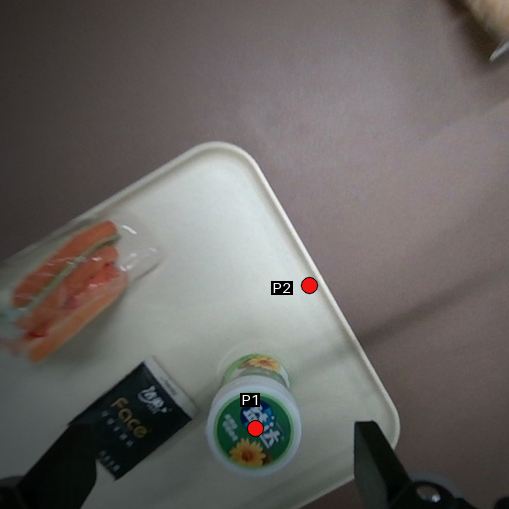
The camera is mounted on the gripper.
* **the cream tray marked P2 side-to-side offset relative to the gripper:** 4.8 cm right
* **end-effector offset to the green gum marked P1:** 0.9 cm right, 4.4 cm down, 8.7 cm forward
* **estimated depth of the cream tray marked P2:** 32.6 cm
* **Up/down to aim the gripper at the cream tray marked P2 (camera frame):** up
